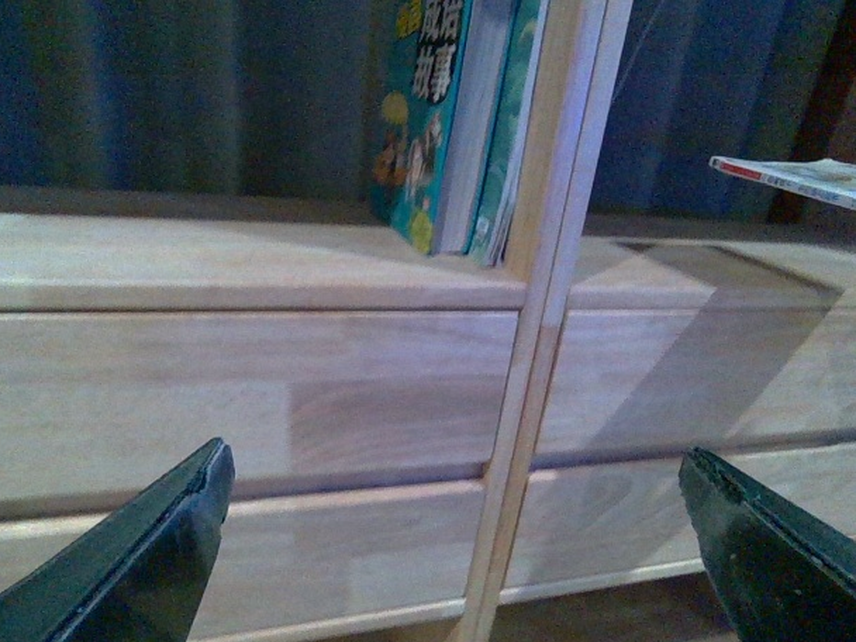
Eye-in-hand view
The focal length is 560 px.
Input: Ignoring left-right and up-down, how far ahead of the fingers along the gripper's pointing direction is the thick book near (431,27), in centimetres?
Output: 39.3cm
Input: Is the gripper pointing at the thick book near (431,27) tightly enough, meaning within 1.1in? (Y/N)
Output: N
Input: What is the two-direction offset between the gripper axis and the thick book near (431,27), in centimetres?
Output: right by 1.1cm, then up by 6.7cm
